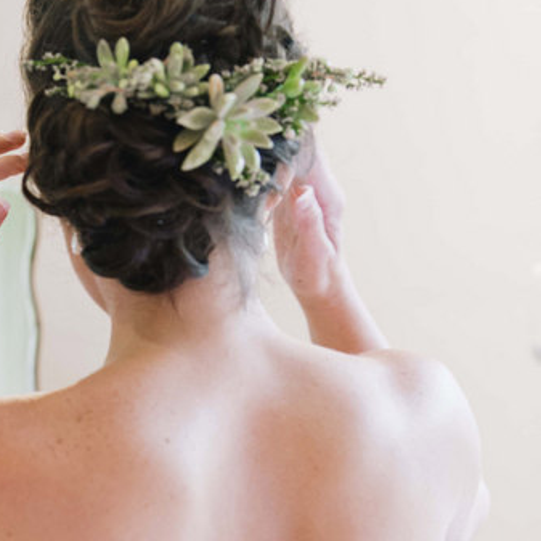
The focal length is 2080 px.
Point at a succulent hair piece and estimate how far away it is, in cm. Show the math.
Pixel: (211, 100)
Edge pixels: (28, 65), (381, 84)
Size in the image = √((381 − 28)² + (84 − 65)²) = 354 px
Actual size ≈ 21.9 cm
Distance = focal length × actual size / size in the image = 2080 × 21.9 / 354 = 128.7 cm
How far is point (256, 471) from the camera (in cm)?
135.2
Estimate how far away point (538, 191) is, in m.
2.05
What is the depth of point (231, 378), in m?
1.36
